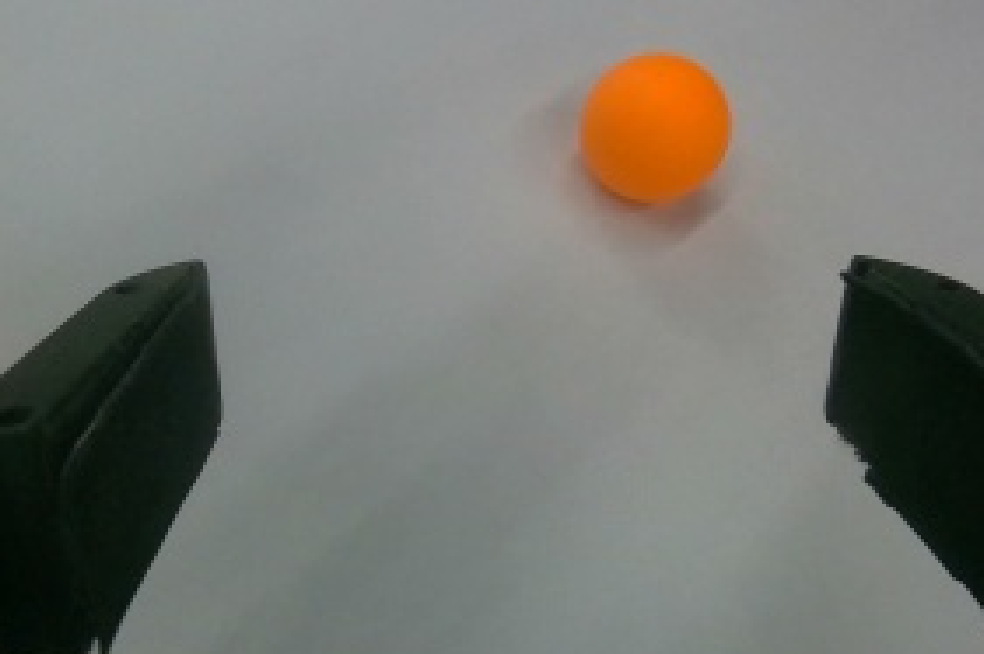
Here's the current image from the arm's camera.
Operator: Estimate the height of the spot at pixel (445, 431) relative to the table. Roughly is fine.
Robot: 0 cm
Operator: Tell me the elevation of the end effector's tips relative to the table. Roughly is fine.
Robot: 7 cm
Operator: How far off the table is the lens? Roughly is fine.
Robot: 16 cm
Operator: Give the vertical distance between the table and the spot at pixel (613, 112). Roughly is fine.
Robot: 3 cm
